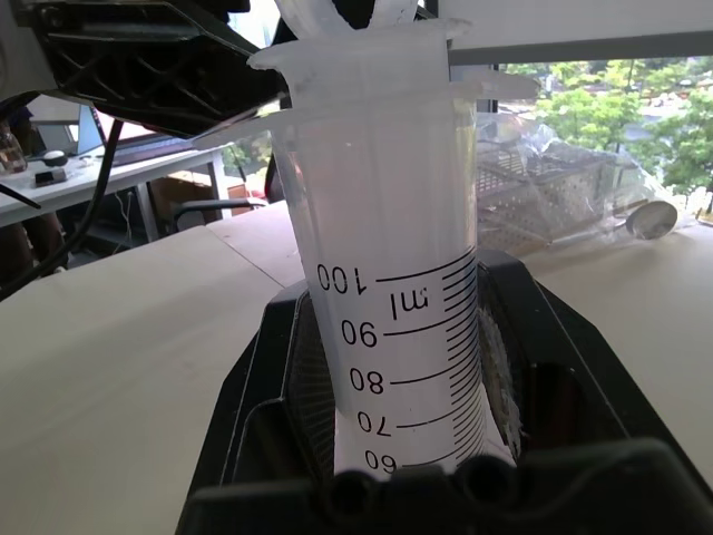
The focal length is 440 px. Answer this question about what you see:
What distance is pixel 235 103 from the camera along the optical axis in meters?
0.087

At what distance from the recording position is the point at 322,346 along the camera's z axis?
0.087m

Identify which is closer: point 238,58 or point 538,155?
point 238,58

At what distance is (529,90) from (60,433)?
13.24 inches

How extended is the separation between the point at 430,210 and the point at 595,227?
1.431 feet

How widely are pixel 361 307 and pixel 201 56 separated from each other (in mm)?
59

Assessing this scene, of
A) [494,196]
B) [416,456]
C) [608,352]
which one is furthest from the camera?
[494,196]

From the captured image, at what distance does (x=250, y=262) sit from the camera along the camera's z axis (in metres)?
0.522

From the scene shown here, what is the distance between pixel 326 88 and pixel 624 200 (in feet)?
1.488

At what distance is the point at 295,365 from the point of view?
0.068m

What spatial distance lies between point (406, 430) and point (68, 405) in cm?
31.6

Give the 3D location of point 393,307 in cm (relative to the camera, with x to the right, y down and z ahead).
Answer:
(0.7, 0.7, 7.3)

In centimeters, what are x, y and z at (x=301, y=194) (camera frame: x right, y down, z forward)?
(-0.8, -1.2, 7.2)

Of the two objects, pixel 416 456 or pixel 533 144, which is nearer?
pixel 416 456

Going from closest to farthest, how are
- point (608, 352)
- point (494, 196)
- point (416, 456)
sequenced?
1. point (608, 352)
2. point (416, 456)
3. point (494, 196)

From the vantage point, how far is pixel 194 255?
54.1 cm

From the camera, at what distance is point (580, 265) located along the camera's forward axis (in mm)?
448

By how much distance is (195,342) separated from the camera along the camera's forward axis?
374mm

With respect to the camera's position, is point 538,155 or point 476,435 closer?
point 476,435

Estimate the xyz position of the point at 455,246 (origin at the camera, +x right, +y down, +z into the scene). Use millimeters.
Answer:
(17, -3, 73)

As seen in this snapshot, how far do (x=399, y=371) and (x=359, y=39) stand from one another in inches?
2.14

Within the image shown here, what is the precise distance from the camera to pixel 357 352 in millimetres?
78

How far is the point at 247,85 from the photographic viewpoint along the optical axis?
82 millimetres
